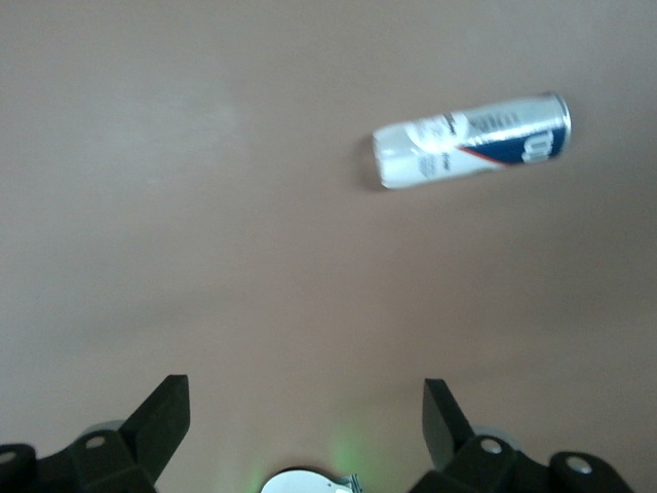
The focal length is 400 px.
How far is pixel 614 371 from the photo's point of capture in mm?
614

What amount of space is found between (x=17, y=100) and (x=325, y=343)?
1.734 feet

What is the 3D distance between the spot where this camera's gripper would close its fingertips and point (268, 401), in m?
0.53

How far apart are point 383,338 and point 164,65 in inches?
18.80

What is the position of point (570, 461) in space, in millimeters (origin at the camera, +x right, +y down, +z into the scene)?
(58, 51, 96)

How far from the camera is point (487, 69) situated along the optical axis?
486mm

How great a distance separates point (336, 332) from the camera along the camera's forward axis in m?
0.60

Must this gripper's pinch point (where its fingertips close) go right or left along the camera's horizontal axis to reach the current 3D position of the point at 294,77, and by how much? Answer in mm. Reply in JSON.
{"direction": "left", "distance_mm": 37}

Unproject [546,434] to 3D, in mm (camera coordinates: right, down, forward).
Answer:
(357, 306, 655)

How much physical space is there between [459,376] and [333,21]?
0.53 metres

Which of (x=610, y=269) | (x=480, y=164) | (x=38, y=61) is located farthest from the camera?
(x=610, y=269)

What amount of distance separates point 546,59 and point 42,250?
727 millimetres

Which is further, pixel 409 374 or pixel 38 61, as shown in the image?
pixel 409 374

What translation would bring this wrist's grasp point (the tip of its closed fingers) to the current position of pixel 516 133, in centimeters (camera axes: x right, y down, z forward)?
(21.6, -19.3, 27.4)

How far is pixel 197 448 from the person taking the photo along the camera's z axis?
683mm

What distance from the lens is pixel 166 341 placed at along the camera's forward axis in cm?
61.7

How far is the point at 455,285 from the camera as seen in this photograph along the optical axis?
0.58 metres

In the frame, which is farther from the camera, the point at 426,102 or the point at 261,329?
the point at 261,329

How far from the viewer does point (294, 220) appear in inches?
21.69

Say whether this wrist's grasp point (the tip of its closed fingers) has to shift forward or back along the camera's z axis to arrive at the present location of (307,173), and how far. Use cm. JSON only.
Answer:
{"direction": "forward", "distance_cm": 36.6}

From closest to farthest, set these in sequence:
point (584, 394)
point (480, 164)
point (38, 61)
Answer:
point (480, 164), point (38, 61), point (584, 394)

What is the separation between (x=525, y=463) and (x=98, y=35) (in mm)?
600

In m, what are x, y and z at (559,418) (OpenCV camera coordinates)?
(0.373, 0.274, 0.644)

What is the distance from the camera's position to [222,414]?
65.9 centimetres

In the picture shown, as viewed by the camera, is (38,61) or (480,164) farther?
(38,61)

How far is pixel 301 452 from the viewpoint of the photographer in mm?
680

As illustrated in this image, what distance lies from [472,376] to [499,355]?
0.173ft
